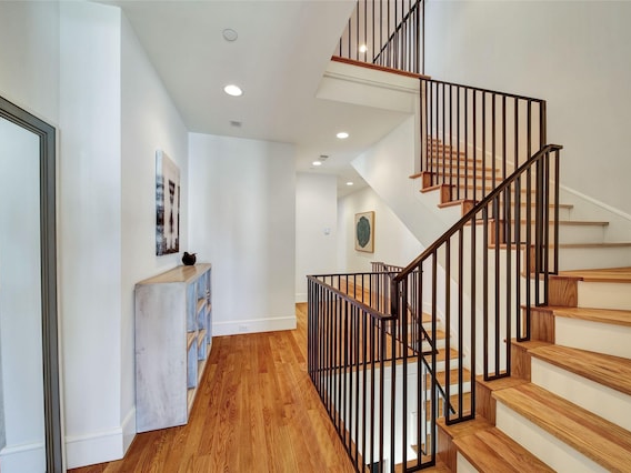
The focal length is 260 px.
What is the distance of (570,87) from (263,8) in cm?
287

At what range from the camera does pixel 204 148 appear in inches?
142

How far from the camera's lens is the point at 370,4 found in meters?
4.75

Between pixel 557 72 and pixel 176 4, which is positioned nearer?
pixel 176 4

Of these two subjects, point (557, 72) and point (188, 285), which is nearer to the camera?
point (188, 285)

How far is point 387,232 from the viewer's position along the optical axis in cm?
575

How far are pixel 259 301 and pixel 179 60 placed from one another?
290 cm

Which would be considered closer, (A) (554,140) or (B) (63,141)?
(B) (63,141)

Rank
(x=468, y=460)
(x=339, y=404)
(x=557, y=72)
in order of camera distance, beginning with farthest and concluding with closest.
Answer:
(x=557, y=72), (x=339, y=404), (x=468, y=460)

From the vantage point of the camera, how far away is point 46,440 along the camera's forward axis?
4.77 feet

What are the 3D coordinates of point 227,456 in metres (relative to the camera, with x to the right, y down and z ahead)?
(-0.54, 1.36, 1.62)

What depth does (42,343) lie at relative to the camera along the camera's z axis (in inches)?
56.7

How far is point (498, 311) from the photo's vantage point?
1.50 m

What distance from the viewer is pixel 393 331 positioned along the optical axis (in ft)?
4.40

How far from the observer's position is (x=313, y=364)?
2.57 m

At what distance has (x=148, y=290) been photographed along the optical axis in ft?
5.92

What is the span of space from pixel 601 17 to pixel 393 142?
1970 mm

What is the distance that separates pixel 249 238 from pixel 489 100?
11.7 feet

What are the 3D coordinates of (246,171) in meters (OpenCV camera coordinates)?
(-0.99, -0.93, 3.75)

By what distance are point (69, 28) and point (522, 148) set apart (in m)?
3.96

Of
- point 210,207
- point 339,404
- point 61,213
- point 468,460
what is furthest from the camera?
point 210,207

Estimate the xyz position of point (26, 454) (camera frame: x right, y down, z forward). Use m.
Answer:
(-1.58, 1.19, 1.44)

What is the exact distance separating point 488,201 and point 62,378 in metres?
2.65
